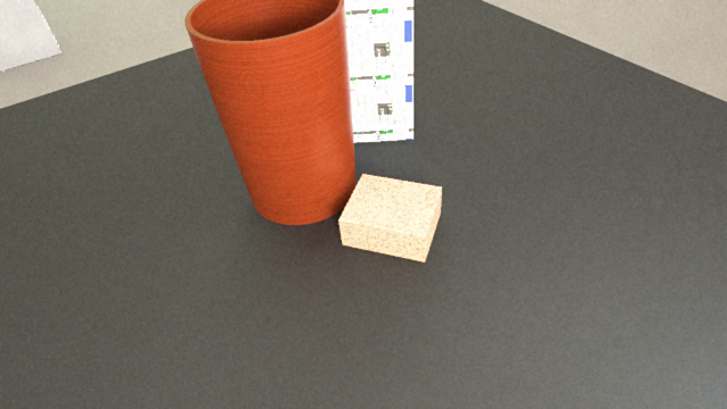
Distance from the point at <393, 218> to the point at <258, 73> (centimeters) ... 13.6
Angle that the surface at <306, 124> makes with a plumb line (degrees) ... 2
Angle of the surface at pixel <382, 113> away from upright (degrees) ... 0
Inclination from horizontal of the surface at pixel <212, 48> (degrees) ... 89
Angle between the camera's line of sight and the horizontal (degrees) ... 44
